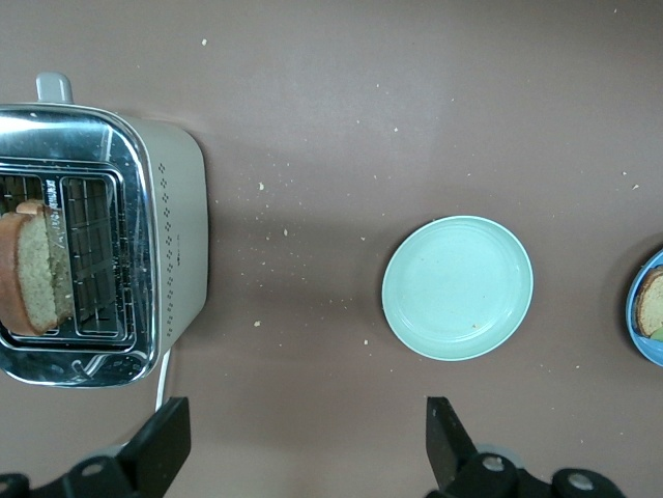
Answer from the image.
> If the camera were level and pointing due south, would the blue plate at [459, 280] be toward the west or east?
West
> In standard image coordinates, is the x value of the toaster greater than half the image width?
No
